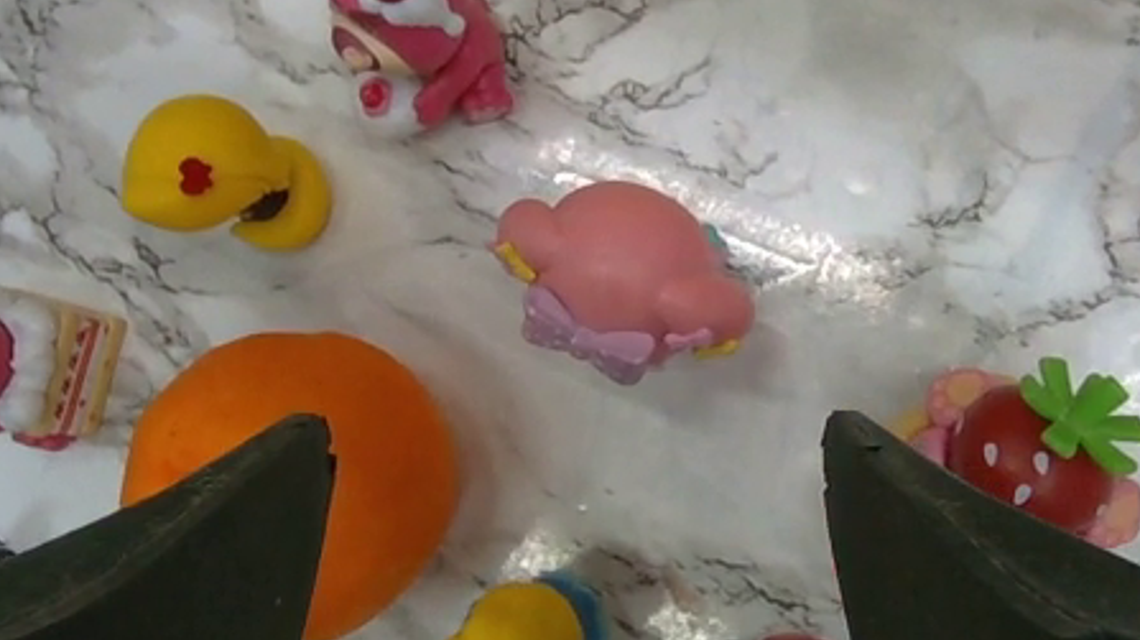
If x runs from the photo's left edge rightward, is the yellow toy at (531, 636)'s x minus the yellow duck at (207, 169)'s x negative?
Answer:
no
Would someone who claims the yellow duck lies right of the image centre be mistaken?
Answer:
yes
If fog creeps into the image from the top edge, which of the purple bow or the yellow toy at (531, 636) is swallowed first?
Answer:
the purple bow
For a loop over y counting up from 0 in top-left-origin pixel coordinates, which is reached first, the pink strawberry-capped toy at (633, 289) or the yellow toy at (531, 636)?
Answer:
the pink strawberry-capped toy
